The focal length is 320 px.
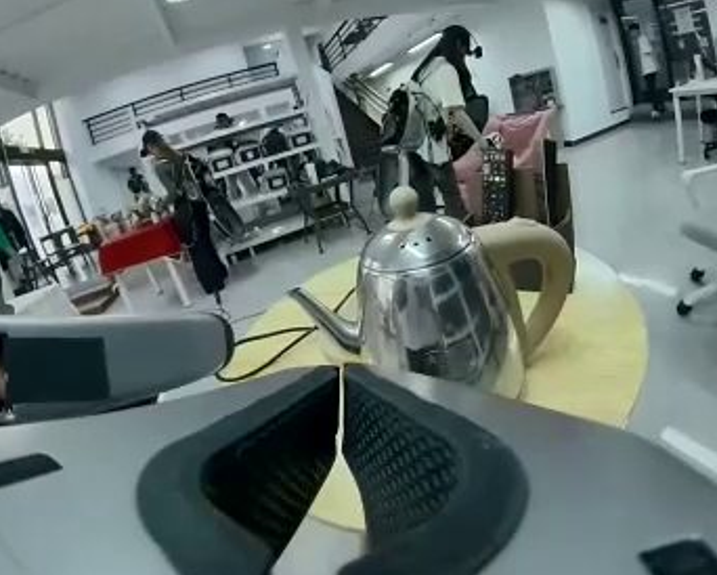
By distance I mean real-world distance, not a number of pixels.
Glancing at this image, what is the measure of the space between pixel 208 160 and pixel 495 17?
4773mm

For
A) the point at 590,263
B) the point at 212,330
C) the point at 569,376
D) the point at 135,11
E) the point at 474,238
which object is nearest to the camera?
the point at 212,330

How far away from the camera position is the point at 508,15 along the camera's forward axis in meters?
3.415

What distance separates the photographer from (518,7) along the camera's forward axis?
3242 mm

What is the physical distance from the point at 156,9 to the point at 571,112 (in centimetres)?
554.4

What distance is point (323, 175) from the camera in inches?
118.64

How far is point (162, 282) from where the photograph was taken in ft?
11.118

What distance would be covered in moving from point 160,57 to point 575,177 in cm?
506.9

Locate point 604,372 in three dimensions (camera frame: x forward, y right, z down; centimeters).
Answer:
(27.7, 24.1, 9.5)

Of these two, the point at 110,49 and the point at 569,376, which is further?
the point at 110,49

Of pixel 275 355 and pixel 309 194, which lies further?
pixel 309 194

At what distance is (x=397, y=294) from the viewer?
0.808 feet

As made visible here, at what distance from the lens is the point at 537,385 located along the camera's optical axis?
0.301 meters

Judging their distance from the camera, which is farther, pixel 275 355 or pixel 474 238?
pixel 275 355

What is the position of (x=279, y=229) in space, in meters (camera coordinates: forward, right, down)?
(3.430, -0.883, -0.627)

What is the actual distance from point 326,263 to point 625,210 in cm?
250.1

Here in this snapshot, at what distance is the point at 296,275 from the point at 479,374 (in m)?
2.458

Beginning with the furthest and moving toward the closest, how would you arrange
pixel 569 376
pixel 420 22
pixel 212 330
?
pixel 420 22 > pixel 569 376 > pixel 212 330

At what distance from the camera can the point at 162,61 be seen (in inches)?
110.06

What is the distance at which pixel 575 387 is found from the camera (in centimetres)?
28.0

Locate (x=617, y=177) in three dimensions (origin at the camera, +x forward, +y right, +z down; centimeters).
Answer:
(260.7, 268.2, -97.3)

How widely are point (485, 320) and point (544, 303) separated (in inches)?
3.68

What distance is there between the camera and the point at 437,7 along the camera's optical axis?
3403 mm
